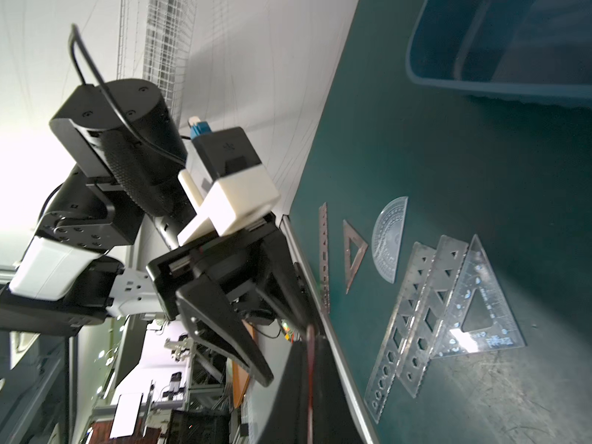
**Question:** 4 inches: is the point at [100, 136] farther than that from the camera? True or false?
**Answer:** True

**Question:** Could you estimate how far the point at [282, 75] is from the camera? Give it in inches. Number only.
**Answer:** 23.2

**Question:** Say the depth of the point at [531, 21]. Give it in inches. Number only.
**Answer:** 8.8

